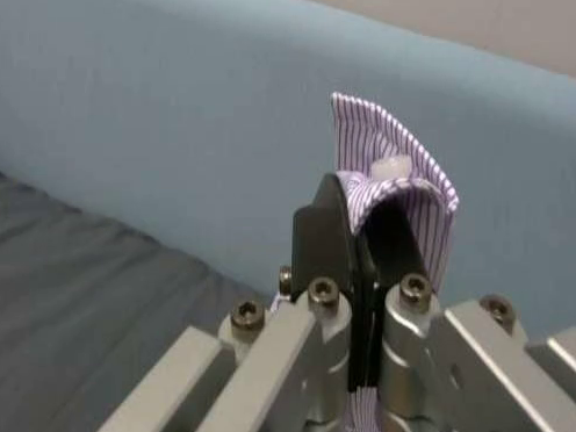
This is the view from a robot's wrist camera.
From where this photo was taken, how far away is the surface at (x=63, y=41)?
0.67m
The surface at (x=56, y=418) — depth?
0.46m
camera to the surface at (x=440, y=139) distance pls
0.48m
